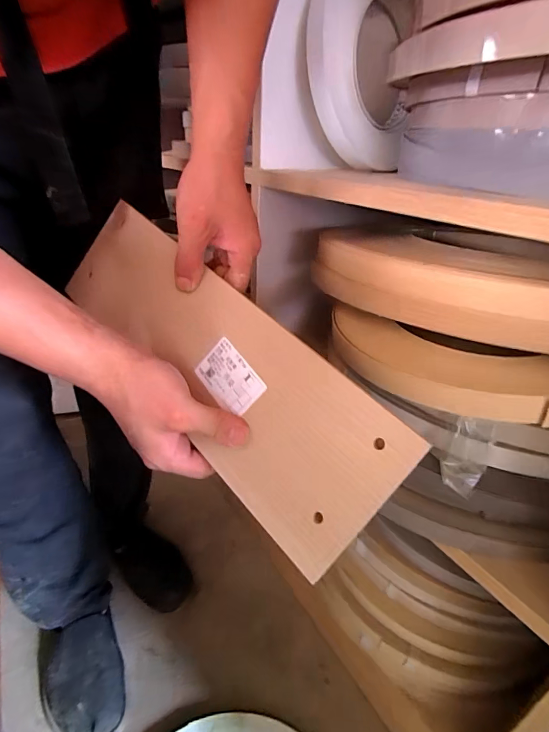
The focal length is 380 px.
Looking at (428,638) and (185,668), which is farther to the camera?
(185,668)

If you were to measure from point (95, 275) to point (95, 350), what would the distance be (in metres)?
0.183

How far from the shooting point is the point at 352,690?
57.5cm

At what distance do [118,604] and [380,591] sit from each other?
0.438 meters

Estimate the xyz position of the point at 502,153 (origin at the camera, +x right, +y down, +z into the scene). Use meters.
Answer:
(0.211, -0.197, 0.354)

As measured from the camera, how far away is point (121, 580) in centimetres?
67.4

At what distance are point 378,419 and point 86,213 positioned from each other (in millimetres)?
332

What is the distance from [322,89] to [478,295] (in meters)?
0.270

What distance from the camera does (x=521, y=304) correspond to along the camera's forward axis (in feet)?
0.889

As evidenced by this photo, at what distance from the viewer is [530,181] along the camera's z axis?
33.9 cm

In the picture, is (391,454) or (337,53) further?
(337,53)

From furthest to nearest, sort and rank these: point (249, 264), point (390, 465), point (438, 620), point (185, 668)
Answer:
point (185, 668) → point (438, 620) → point (249, 264) → point (390, 465)

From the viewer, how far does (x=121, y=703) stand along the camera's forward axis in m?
0.519

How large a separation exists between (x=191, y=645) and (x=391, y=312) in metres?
0.613

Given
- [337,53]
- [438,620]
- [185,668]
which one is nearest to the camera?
[337,53]

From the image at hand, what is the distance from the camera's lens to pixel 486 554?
34.4 centimetres

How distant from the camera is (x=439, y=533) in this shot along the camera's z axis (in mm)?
356

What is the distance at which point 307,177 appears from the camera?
391mm

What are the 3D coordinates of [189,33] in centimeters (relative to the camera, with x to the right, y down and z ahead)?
(-6.5, -25.4, 29.2)

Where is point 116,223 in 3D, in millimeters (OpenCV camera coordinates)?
(-166, -150, 404)

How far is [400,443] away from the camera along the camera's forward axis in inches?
9.52

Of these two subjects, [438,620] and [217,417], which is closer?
[217,417]

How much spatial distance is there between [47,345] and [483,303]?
0.300 meters
